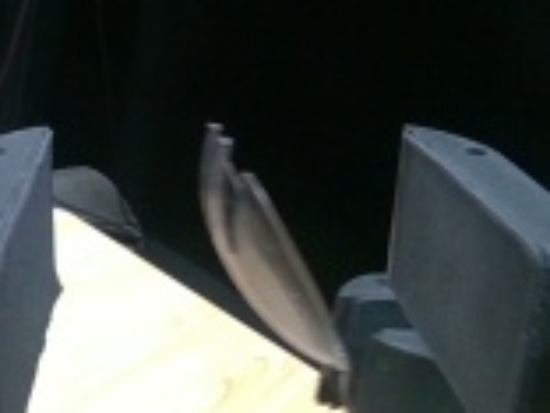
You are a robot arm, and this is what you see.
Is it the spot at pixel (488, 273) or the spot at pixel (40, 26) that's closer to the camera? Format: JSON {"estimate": "spot at pixel (488, 273)"}
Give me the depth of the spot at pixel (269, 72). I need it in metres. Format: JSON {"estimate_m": 1.36}
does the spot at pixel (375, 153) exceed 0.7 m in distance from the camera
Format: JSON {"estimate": true}
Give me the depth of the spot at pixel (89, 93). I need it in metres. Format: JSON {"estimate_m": 1.54}
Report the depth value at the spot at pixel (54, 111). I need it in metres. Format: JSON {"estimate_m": 1.52}
